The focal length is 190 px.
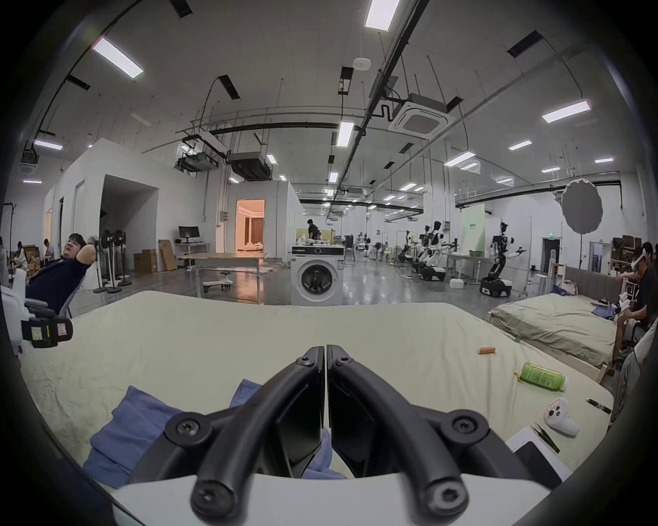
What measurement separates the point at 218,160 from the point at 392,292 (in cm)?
680.4

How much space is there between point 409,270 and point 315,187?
536.1 cm

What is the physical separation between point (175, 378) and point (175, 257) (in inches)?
239.10

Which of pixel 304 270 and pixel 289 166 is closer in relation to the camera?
pixel 304 270

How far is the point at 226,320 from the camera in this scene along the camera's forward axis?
72.9 centimetres

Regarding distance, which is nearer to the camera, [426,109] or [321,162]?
[426,109]

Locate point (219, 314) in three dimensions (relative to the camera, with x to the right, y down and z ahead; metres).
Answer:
(-0.502, 0.233, 0.781)

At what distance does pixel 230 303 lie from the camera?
942mm

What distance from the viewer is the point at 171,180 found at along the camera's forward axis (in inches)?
161.65

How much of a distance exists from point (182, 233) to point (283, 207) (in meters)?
3.536

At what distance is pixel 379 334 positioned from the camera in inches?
26.82

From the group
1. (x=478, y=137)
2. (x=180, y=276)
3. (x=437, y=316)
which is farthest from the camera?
(x=478, y=137)

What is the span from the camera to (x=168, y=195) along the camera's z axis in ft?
13.524

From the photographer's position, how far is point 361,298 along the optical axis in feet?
10.318

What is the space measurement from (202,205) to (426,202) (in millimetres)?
8176

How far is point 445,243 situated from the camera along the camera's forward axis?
4.394 m

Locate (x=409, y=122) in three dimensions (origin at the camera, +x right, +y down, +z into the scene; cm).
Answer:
(149.7, -264.6, 282.9)

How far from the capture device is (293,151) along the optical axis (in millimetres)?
7870

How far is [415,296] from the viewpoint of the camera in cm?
323.8

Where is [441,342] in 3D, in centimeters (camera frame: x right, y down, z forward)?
(41.0, 28.6, 59.5)

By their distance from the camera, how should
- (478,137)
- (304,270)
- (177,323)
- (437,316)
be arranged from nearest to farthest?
(177,323), (437,316), (304,270), (478,137)

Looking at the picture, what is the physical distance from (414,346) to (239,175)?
723.3 cm

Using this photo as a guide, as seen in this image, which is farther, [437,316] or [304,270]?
[304,270]
